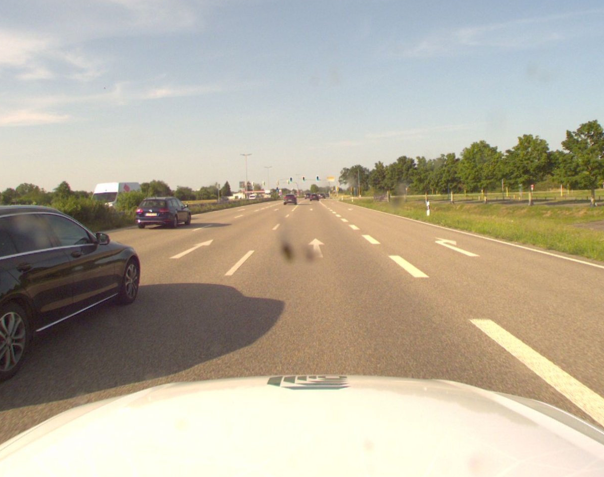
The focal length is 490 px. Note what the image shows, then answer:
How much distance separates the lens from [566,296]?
7052 mm

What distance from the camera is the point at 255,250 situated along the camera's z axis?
43.3 ft

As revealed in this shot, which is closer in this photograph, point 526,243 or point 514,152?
point 526,243

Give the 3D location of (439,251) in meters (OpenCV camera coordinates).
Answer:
(3.42, 0.30, 12.38)

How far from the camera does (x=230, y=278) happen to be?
352 inches

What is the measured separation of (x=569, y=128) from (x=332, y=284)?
47131 mm

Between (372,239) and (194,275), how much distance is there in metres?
8.00

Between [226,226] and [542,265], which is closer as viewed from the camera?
[542,265]

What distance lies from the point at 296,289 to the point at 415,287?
190 centimetres

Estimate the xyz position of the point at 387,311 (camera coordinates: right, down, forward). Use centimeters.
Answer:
(106, 89, 627)

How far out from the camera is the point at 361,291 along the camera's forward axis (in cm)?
758

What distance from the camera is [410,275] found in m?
8.94

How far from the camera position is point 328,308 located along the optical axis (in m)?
6.50

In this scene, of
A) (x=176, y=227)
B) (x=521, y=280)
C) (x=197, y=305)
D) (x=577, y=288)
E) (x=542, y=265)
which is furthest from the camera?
(x=176, y=227)

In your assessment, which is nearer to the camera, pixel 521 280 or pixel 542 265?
pixel 521 280

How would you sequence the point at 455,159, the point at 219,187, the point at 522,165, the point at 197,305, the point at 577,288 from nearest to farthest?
the point at 197,305, the point at 577,288, the point at 522,165, the point at 219,187, the point at 455,159

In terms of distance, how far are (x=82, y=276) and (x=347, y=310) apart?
3.23 meters

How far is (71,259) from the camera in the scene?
535 cm

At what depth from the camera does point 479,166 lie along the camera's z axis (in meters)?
62.3

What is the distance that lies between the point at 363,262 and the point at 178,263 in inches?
160

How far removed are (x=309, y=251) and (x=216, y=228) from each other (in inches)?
406

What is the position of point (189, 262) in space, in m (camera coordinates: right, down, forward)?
(-2.54, 0.52, 10.95)

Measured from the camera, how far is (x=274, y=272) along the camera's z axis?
379 inches
